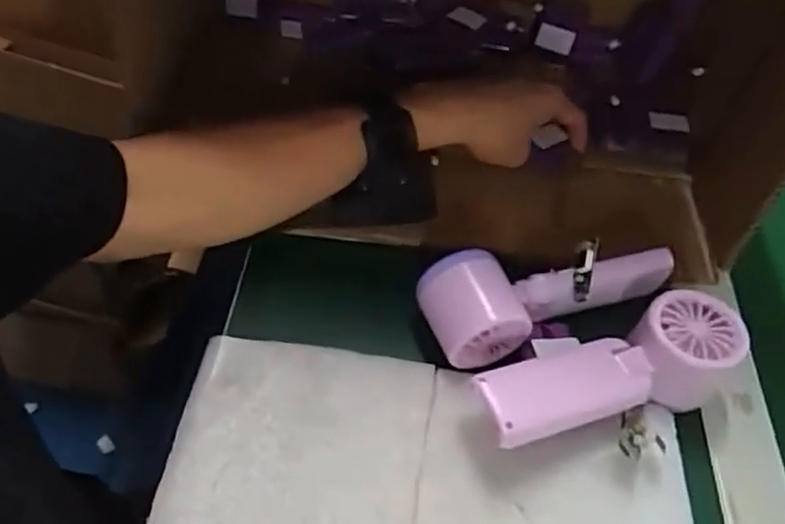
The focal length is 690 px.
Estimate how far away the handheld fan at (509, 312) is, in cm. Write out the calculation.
Edges: (441, 351), (669, 250)
Real size ≈ 15.8 cm
Size in the image = √((669 - 441)² + (351 - 250)²) = 249 px
Distance from the camera = focal length · real size / size in the image = 690 · 15.8 / 249 = 43.8 cm
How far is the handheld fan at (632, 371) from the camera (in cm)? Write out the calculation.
Edges: (496, 432), (742, 322)
Real size ≈ 15.4 cm
Size in the image = √((742 - 496)² + (432 - 322)²) = 269 px
Distance from the camera = focal length · real size / size in the image = 690 · 15.4 / 269 = 39.5 cm
